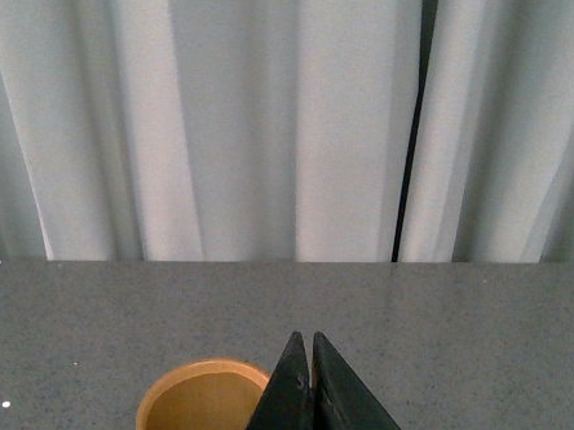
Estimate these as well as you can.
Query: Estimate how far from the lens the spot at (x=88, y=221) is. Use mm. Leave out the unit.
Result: 614
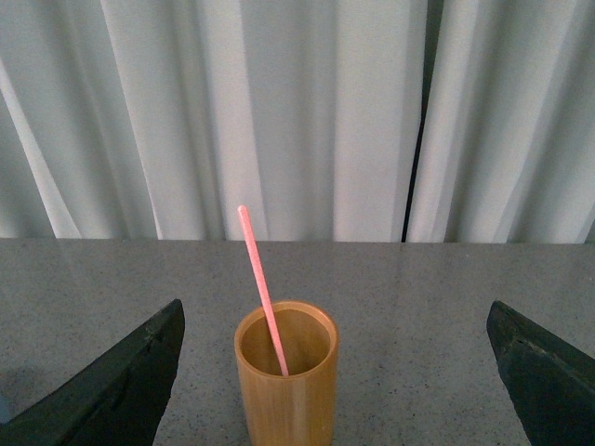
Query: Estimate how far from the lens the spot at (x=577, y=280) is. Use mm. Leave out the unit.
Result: 552
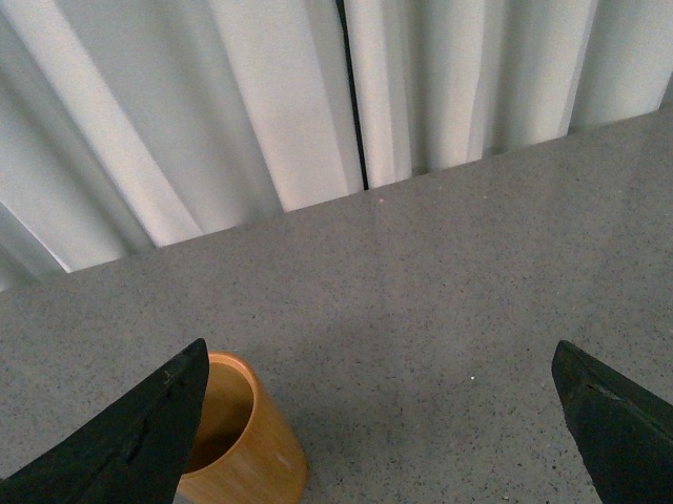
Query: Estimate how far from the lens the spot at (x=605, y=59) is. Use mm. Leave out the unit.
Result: 566
